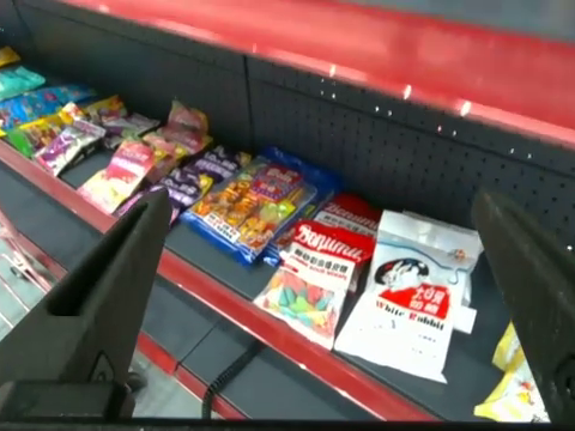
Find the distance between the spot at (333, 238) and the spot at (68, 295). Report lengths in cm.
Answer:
Taking depth into account, the spot at (333, 238) and the spot at (68, 295) are 51.8 cm apart.
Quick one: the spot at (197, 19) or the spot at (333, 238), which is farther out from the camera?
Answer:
For the spot at (333, 238) versus the spot at (197, 19), the deeper object is the spot at (333, 238).
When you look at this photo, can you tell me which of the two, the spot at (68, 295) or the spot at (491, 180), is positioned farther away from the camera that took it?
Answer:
Of the spot at (68, 295) and the spot at (491, 180), the camera is farther from the spot at (491, 180).
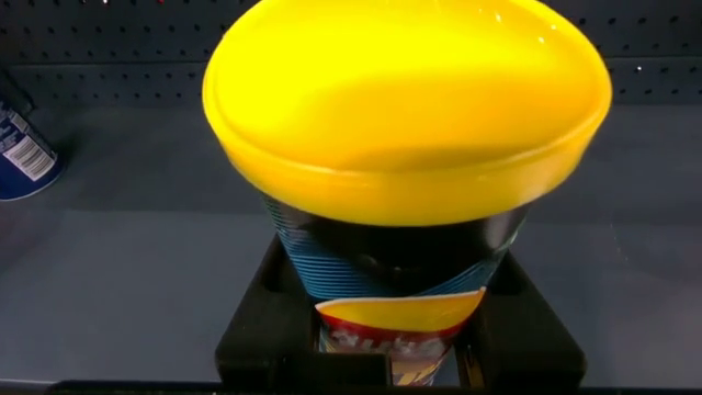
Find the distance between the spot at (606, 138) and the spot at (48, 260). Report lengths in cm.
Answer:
Taking depth into account, the spot at (606, 138) and the spot at (48, 260) are 49.2 cm apart.
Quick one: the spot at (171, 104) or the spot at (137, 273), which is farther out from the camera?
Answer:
For the spot at (137, 273) versus the spot at (171, 104), the deeper object is the spot at (171, 104).
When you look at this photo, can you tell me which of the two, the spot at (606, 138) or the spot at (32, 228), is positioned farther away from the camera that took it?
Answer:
Of the spot at (606, 138) and the spot at (32, 228), the camera is farther from the spot at (606, 138).
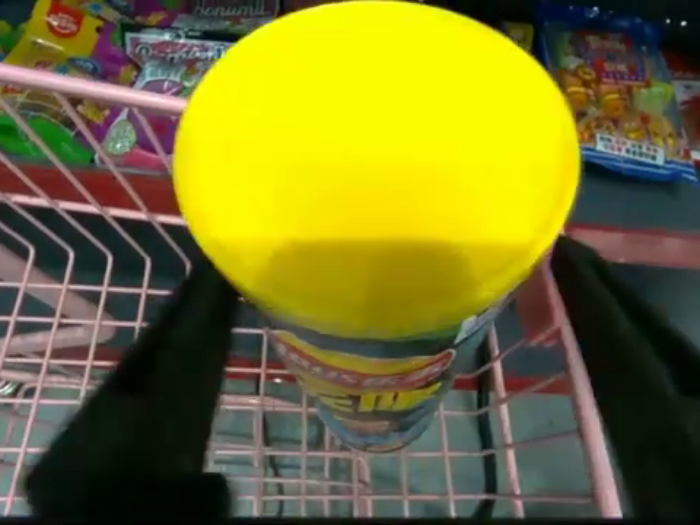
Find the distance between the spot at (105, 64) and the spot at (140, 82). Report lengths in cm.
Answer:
Taking depth into account, the spot at (105, 64) and the spot at (140, 82) are 4.1 cm apart.
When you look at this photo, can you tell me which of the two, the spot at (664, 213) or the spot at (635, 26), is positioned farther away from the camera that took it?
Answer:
Of the spot at (664, 213) and the spot at (635, 26), the camera is farther from the spot at (635, 26).
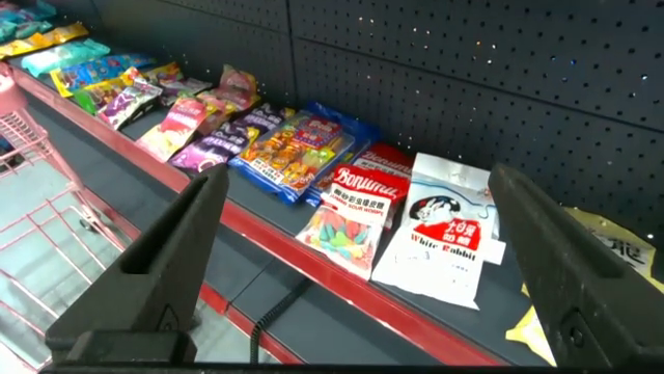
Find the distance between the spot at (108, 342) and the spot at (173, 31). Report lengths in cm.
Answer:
Taking depth into account, the spot at (108, 342) and the spot at (173, 31) are 102.2 cm apart.
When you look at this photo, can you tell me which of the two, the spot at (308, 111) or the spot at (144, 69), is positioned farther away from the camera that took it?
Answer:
Of the spot at (308, 111) and the spot at (144, 69), the camera is farther from the spot at (144, 69).
